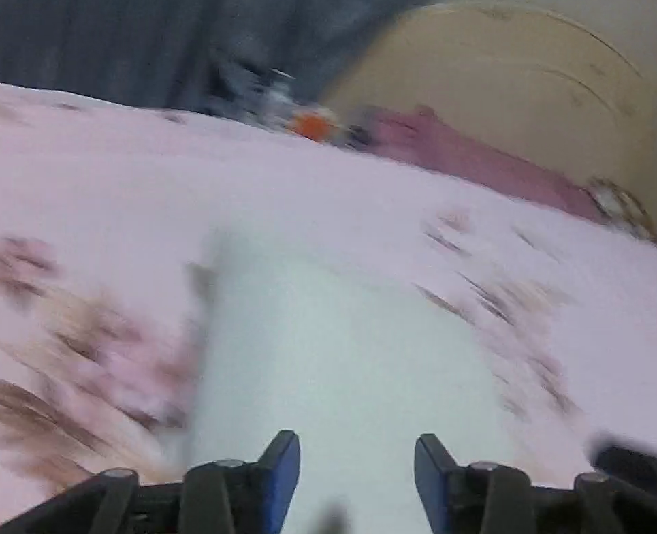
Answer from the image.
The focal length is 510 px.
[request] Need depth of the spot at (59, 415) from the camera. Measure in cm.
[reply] Looks like 20.3 cm.
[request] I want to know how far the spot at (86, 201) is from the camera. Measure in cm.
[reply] It's about 33.0 cm away.
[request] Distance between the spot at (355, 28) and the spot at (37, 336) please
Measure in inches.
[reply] I'd say 56.4 in.
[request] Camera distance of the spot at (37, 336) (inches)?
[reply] Roughly 9.1 in.
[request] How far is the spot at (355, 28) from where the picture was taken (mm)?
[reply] Its depth is about 1423 mm.
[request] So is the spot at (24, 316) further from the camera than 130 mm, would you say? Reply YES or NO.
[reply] YES.
